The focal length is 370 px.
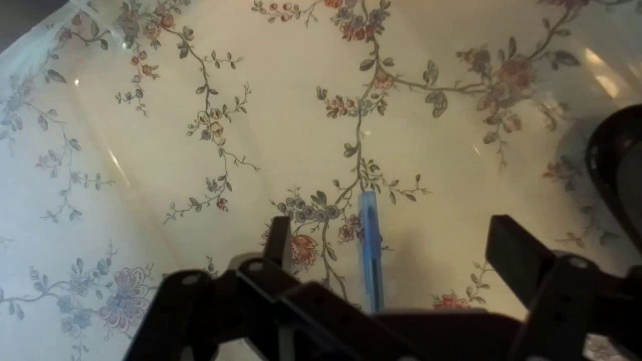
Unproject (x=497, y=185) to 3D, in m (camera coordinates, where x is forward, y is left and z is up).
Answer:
(0.217, -0.103, -0.002)

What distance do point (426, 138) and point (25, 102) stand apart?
0.961 ft

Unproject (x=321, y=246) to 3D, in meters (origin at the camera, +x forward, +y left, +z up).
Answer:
(0.240, 0.001, -0.041)

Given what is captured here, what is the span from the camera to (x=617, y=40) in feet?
0.664

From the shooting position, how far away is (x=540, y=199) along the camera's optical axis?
0.213 metres

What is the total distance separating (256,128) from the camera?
0.247 metres

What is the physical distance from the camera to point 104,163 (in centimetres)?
26.4

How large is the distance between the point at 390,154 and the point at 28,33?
297 mm

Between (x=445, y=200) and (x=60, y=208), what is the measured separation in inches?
10.43

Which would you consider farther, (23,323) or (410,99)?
(23,323)

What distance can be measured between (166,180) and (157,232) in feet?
0.122

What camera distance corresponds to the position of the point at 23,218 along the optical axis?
0.877ft

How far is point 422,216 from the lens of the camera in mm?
226

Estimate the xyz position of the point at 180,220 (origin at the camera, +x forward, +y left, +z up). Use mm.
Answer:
(257, 100, -26)

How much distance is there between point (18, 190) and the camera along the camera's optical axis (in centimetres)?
27.0

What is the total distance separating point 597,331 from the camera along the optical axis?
115mm

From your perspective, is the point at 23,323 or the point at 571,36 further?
the point at 23,323

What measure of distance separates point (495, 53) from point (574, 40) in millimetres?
41

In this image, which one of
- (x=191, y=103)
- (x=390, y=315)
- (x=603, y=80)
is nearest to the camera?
(x=390, y=315)

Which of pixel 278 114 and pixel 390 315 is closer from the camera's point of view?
pixel 390 315

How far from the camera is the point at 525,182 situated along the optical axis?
0.214 meters

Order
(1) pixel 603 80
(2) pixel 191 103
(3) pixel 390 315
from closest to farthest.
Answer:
(3) pixel 390 315 → (1) pixel 603 80 → (2) pixel 191 103

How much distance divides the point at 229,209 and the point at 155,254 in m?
0.062
